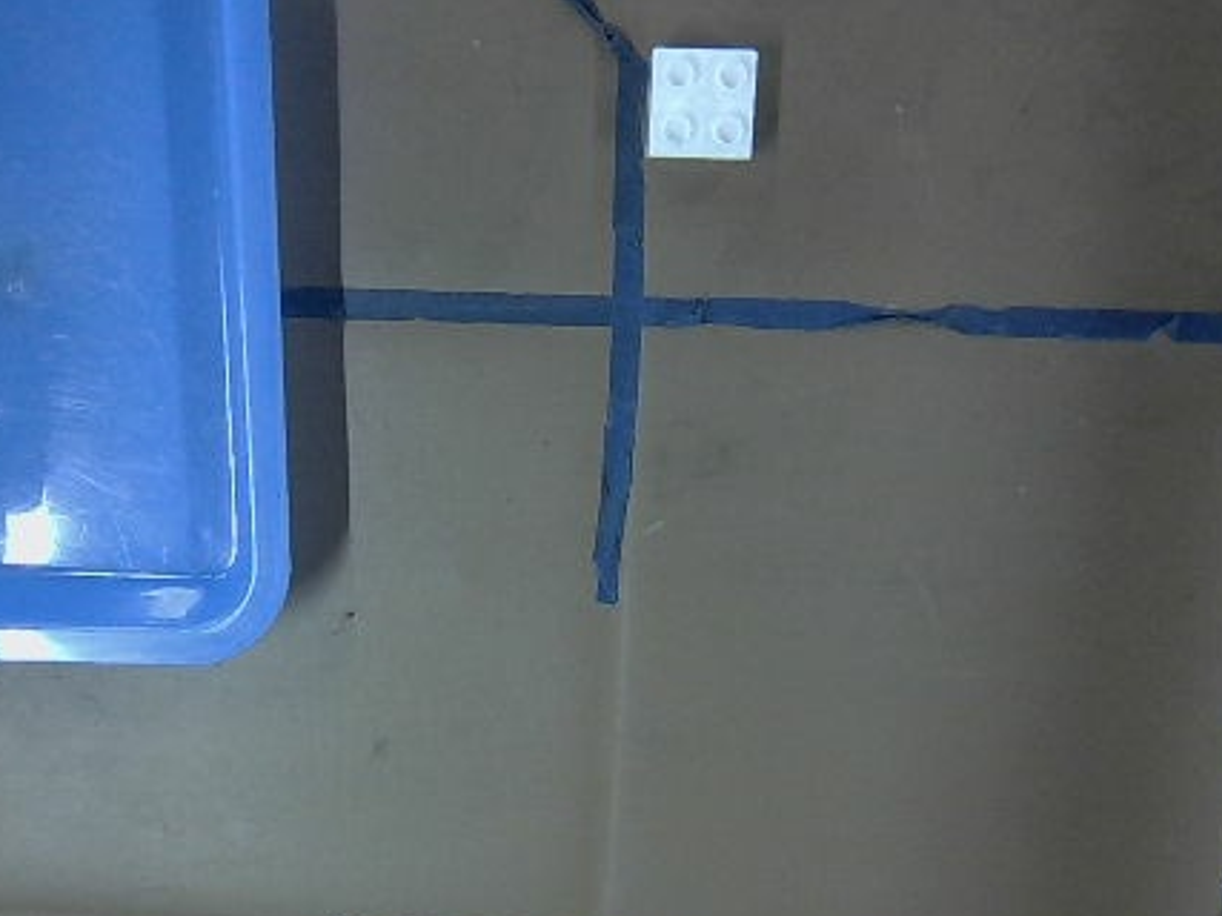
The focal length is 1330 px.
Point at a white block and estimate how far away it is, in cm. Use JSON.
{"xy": [705, 90], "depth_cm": 40.7}
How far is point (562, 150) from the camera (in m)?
0.43
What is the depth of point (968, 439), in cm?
45.3
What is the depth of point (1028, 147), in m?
0.43
